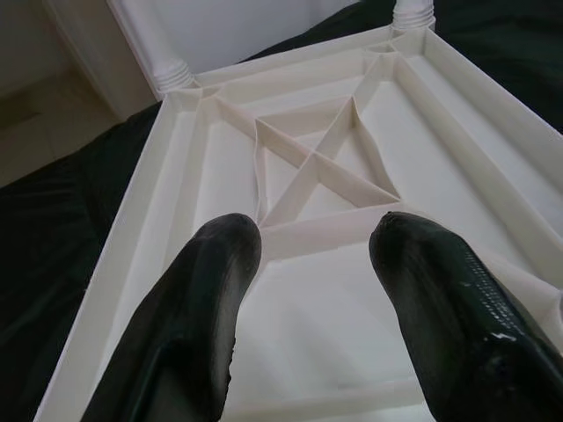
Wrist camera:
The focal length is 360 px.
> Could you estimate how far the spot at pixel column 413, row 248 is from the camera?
3.0 in
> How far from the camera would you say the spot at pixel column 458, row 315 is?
2.4 in
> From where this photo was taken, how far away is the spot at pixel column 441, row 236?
2.9 in
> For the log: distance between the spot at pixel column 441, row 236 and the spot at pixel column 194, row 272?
2.0 in
